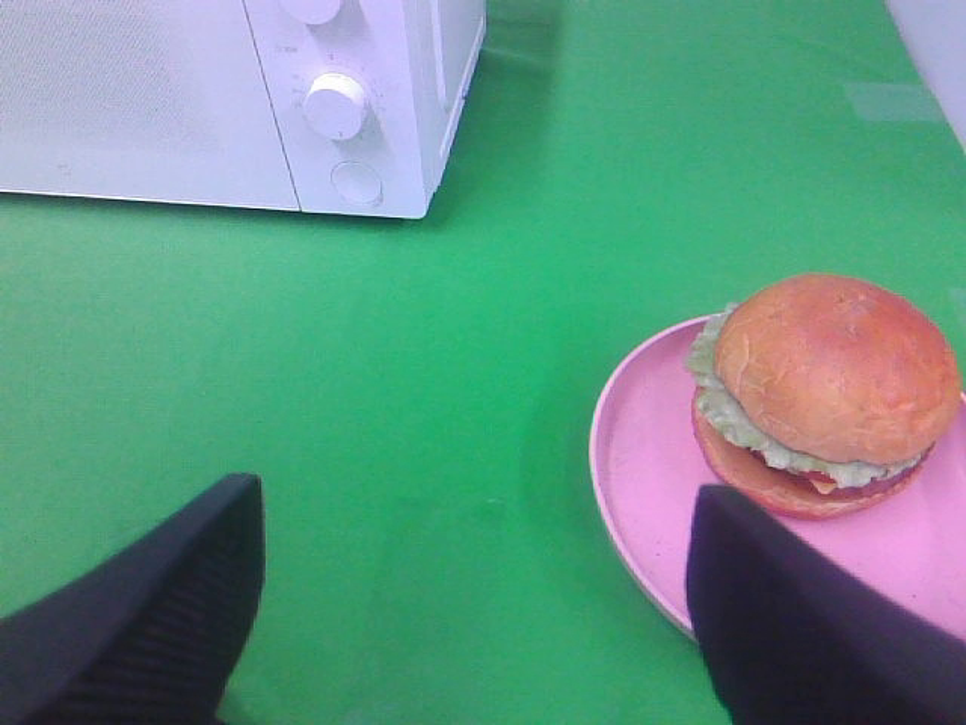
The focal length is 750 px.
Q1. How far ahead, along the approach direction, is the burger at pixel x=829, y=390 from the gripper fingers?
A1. 16.2 cm.

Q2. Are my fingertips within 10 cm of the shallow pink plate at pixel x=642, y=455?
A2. No.

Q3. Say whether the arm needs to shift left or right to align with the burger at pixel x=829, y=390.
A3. Right.

